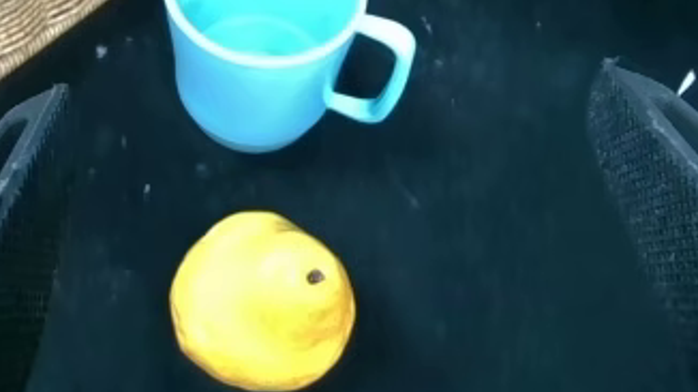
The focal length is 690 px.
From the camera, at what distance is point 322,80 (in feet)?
0.923

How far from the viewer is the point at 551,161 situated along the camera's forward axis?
367mm

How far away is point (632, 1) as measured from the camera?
1.379ft

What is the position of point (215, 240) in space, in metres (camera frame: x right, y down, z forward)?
(-0.052, 0.017, 0.269)

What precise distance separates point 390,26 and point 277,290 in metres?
0.112

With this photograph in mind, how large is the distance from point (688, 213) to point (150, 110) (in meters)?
0.280

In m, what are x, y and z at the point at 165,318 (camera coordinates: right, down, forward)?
(-0.080, 0.052, 0.299)

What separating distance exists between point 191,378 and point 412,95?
0.179m

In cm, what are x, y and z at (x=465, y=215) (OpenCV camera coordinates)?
(5.5, 0.8, 34.5)

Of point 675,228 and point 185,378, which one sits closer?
point 675,228

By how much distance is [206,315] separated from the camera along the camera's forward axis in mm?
258

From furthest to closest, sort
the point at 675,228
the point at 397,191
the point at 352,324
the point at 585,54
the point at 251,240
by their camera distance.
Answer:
1. the point at 585,54
2. the point at 397,191
3. the point at 352,324
4. the point at 251,240
5. the point at 675,228

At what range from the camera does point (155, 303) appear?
0.987ft

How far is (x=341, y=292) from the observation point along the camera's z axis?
0.795ft

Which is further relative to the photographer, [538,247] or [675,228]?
[538,247]

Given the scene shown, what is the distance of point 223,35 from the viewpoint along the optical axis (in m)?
0.333

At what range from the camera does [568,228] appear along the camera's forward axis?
35.3 cm

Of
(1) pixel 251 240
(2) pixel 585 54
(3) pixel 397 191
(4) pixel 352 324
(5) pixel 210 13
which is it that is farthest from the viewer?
(2) pixel 585 54

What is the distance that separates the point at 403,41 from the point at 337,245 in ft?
0.337

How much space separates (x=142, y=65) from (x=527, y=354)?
23.0 cm

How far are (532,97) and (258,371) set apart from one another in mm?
213

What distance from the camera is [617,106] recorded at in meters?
0.114

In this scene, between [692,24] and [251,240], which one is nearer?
[251,240]
